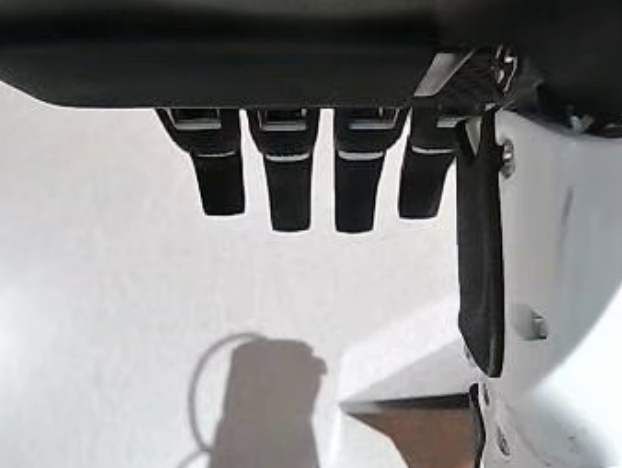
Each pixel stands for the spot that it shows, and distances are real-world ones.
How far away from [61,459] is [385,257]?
38.1cm

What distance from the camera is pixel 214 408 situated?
57.8cm

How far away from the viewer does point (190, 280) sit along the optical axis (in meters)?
0.628

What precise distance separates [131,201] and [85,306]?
0.125 meters

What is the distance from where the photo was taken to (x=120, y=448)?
55.5 centimetres

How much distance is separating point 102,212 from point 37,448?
24.6 centimetres

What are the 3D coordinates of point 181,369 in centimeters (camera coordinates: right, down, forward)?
(-13.0, 13.6, 59.0)

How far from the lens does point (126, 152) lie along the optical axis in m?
0.681

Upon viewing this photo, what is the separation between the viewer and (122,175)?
0.669 metres

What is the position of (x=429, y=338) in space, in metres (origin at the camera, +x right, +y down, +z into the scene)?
(0.126, 0.112, 0.625)

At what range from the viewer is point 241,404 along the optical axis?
0.581 metres

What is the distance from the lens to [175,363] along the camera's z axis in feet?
1.941

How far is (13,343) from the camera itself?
586mm

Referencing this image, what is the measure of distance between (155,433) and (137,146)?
0.319m

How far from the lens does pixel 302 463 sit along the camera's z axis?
0.563m

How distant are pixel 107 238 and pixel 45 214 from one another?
72mm

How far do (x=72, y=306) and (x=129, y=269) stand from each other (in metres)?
0.066

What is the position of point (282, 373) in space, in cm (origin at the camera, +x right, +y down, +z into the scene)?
(-3.0, 14.2, 59.7)
